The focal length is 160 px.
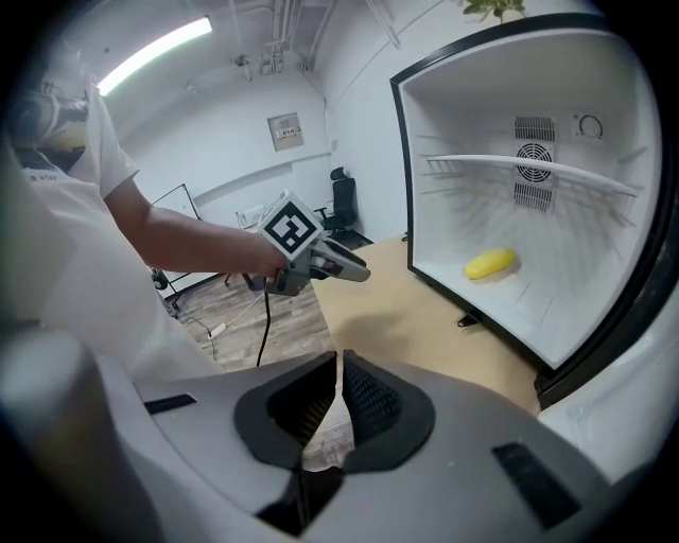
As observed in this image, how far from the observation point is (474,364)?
0.208 metres

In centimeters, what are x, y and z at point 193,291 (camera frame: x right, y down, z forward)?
(-270.9, 36.5, 233.2)

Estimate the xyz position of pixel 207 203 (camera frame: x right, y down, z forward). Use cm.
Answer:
(-208.6, -106.9, 197.1)

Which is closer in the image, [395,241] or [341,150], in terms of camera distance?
[395,241]

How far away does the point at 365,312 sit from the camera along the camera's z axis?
0.373 meters

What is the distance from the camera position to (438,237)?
0.373 metres

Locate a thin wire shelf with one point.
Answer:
(530, 162)

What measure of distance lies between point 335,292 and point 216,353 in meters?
1.545

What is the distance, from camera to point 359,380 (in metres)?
0.081

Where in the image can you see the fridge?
[467, 118]

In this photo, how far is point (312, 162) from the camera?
2254mm

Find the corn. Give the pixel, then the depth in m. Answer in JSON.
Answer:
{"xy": [490, 264], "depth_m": 0.264}

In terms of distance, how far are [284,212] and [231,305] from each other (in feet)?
6.973

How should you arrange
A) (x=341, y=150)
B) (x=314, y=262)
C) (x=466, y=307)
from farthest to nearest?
(x=341, y=150) > (x=466, y=307) > (x=314, y=262)

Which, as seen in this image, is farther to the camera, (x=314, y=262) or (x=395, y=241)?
(x=395, y=241)

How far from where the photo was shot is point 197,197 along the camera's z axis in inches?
73.89

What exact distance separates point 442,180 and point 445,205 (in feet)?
0.198

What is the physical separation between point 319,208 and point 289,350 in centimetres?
224.2

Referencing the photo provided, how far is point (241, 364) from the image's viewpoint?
1.082 metres

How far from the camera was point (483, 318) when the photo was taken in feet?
0.792
